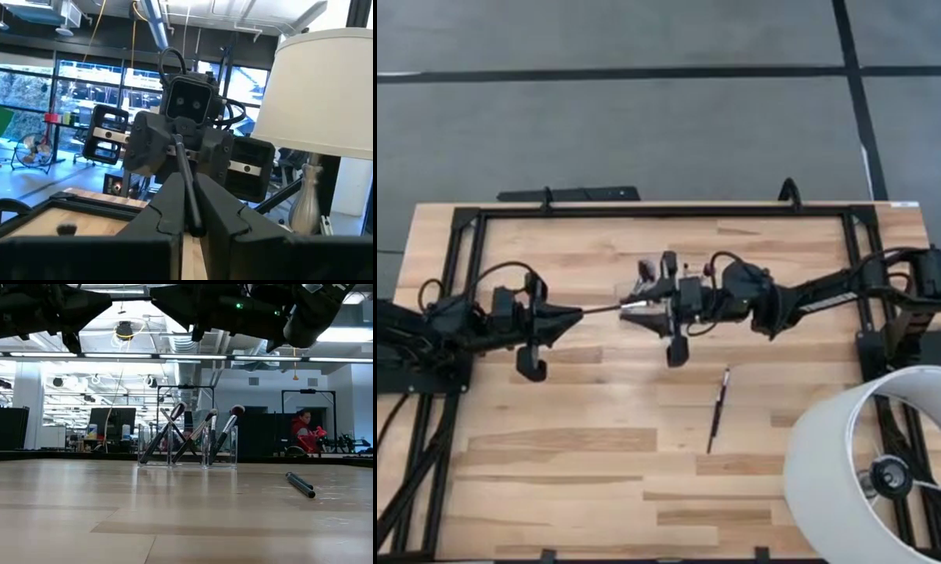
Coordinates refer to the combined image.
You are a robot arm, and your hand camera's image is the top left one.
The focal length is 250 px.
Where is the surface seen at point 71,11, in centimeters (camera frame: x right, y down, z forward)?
(-188.0, -209.4, 394.4)

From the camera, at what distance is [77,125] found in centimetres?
372.6

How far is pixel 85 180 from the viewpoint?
340.7 centimetres

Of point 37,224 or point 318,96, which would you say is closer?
point 318,96

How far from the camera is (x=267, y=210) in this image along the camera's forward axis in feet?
2.259

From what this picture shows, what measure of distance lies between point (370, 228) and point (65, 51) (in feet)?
16.456

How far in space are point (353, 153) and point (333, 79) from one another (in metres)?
0.124

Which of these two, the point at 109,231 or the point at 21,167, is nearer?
the point at 109,231

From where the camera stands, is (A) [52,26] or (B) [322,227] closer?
(B) [322,227]

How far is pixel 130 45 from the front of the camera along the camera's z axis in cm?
426.9

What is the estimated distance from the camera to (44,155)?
3555 mm

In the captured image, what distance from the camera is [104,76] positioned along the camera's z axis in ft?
13.962

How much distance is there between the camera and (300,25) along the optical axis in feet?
12.479

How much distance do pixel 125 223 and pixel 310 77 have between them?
0.553 metres

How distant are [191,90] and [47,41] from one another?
4946mm

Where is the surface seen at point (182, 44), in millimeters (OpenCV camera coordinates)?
(-82, -1594, 4227)

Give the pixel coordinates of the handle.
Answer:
(184, 164)

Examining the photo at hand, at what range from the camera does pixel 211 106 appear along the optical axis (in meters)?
0.278
